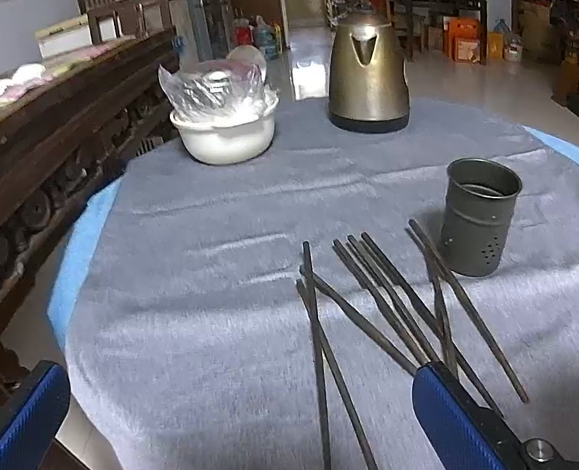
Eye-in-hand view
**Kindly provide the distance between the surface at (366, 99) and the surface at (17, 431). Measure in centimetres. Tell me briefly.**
As the crow flies, the surface at (366, 99) to the surface at (17, 431) is 68.1 centimetres.

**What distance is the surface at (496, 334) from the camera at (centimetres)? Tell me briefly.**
The distance from the camera to the surface at (496, 334) is 32.1 centimetres.

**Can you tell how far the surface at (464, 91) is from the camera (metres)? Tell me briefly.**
In camera coordinates, the surface at (464, 91) has a depth of 2.838 metres.

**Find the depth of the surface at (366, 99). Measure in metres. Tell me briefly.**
In this image, the depth of the surface at (366, 99) is roughly 0.661 metres.

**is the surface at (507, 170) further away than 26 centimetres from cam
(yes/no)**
yes

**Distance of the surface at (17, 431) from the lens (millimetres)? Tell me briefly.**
From the lens, the surface at (17, 431) is about 72 millimetres away.

